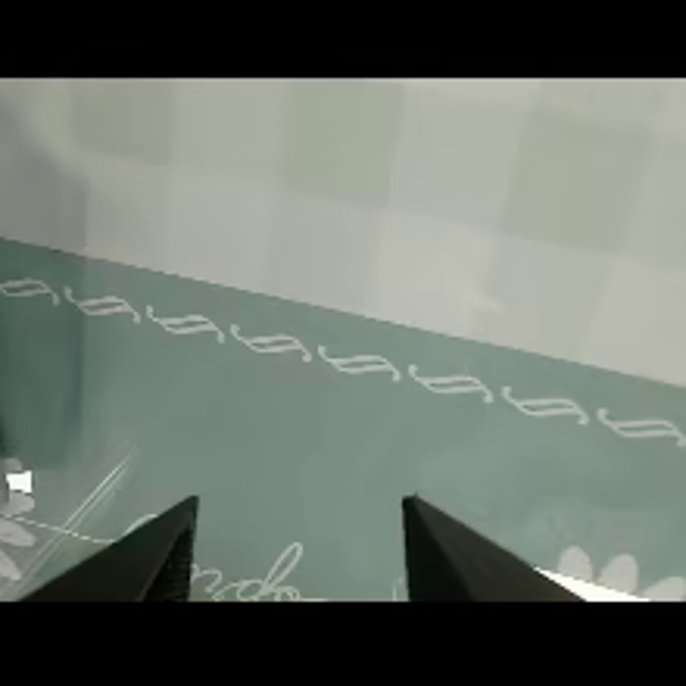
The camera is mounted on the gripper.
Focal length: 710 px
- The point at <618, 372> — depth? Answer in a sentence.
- In camera coordinates, the point at <618, 372> has a depth of 26.3 cm.
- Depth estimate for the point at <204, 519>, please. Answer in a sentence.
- The z-distance from the camera to the point at <204, 519> is 31.5 cm.
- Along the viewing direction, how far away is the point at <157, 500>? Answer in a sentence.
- In this image, the depth of the point at <157, 500> is roughly 31.6 cm.
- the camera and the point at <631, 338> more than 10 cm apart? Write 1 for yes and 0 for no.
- 1
